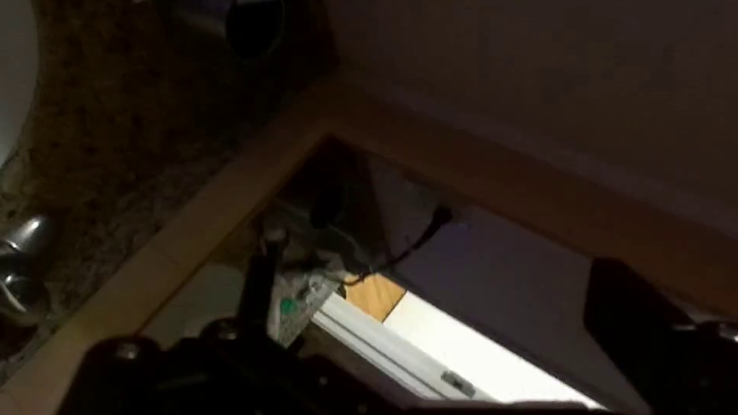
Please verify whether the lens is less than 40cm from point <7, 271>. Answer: nope
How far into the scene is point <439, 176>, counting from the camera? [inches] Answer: Depth: 25.4in.
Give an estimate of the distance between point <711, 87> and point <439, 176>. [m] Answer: roughly 0.267m
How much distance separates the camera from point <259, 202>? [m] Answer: It's roughly 0.651m from the lens.
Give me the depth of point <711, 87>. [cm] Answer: Roughly 46.4cm.
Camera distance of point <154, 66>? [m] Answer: Somewhere near 0.597m.
